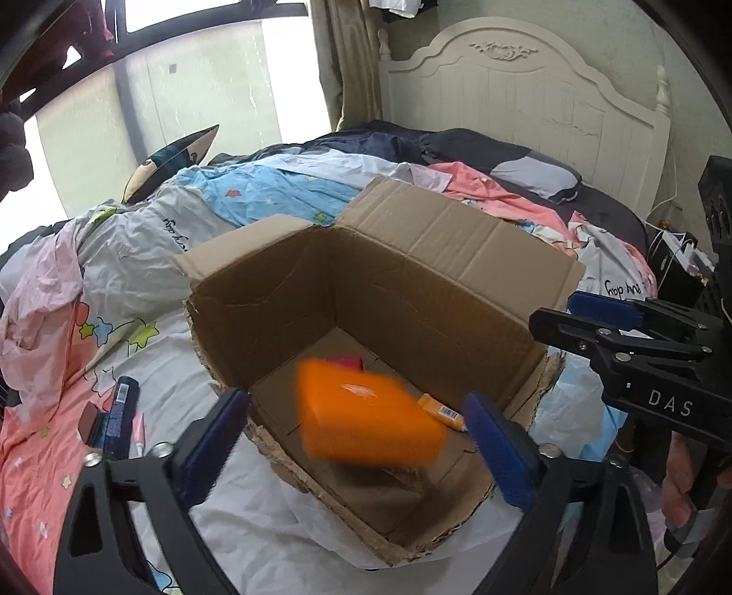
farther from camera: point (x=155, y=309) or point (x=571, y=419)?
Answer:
point (x=155, y=309)
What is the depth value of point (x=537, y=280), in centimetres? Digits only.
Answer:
17.4
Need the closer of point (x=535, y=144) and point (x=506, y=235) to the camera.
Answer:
point (x=506, y=235)
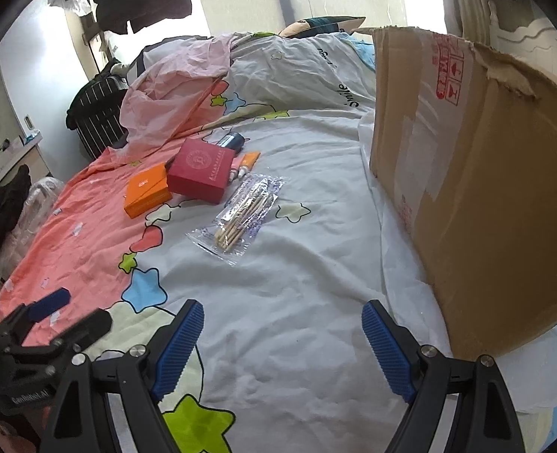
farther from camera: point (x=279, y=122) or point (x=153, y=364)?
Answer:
point (x=279, y=122)
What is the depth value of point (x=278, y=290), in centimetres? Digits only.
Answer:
17.6
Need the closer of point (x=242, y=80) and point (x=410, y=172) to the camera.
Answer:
point (x=410, y=172)
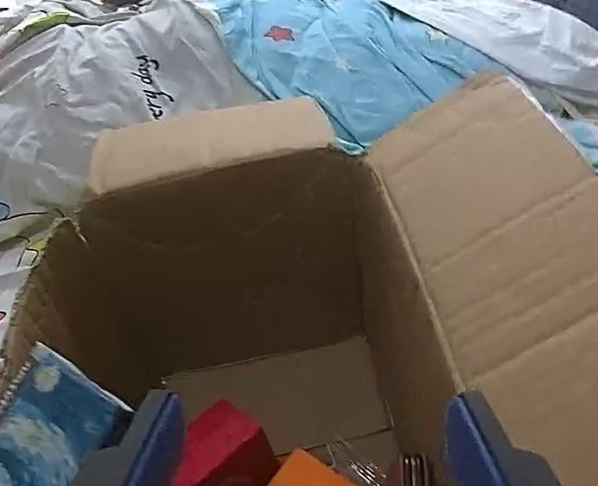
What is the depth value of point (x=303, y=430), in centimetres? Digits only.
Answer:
31.5
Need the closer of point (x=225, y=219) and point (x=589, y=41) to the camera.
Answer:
point (x=225, y=219)
